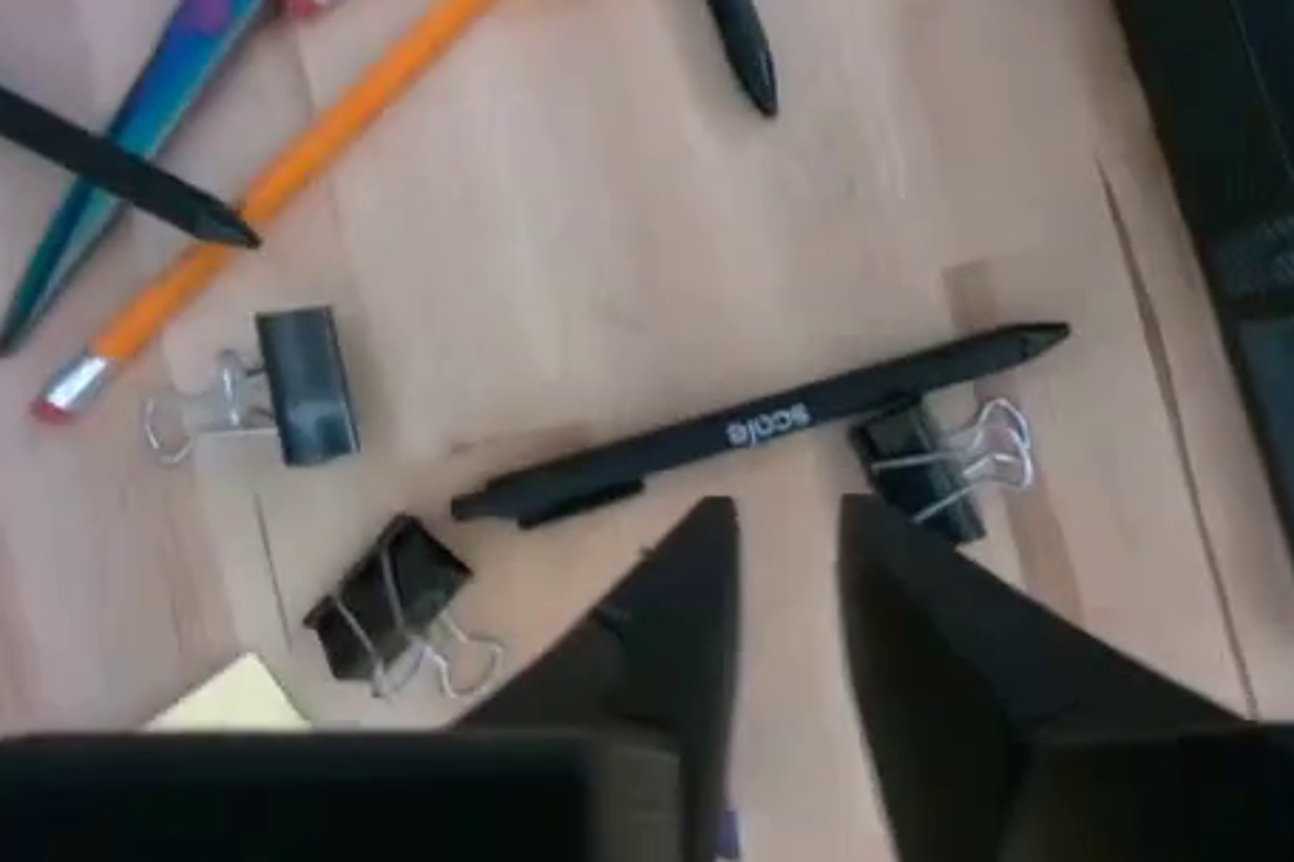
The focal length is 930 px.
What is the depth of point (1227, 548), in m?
0.215
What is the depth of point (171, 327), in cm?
20.6
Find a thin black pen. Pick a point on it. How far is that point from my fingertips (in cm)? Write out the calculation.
Where the fingertips would meet: pixel (811, 547), depth ~ 10.9 cm
Thin black pen: pixel (767, 429), depth ~ 20.4 cm
Ahead = object depth - fingertip depth = 20.4 - 10.9 = 9.5 cm
Right of the fingertips ~ -0.1 cm
Down from the fingertips ~ -1.0 cm
Straight-line distance = sqrt(ahead**2 + right**2 + down**2) = sqrt(9.5**2 + (-0.1)**2 + (-1.0)**2) = 9.6 cm
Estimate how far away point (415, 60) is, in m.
0.208
